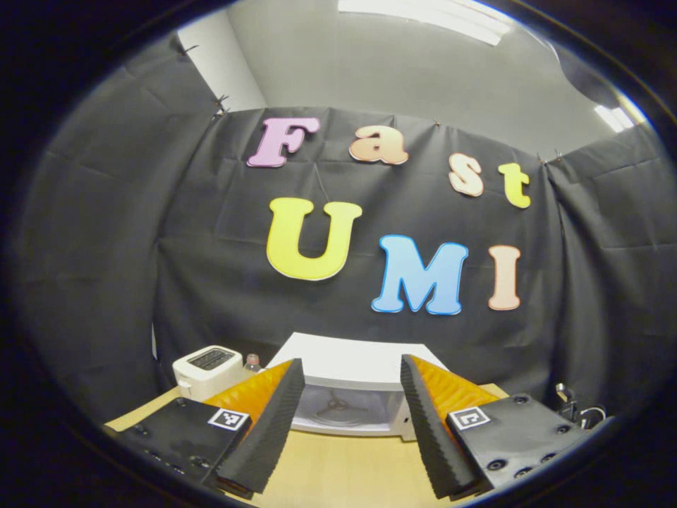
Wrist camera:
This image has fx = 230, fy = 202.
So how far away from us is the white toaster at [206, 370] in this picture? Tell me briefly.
The camera is 45.5 cm from the white toaster at [206, 370].

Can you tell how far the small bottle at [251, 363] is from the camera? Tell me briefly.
52.2 cm or so.

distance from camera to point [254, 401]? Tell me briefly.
It's 8.8 cm away.

